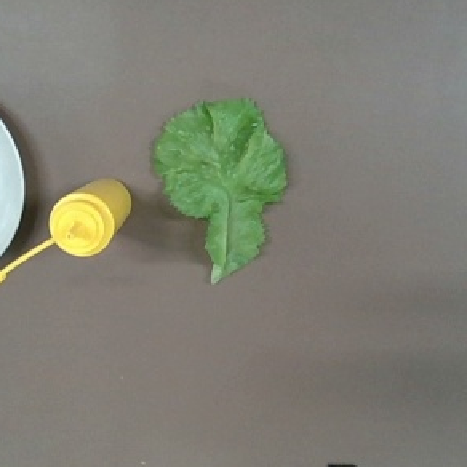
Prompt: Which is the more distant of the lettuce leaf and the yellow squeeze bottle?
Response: The lettuce leaf.

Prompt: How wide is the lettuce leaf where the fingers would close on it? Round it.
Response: 0.11 metres.

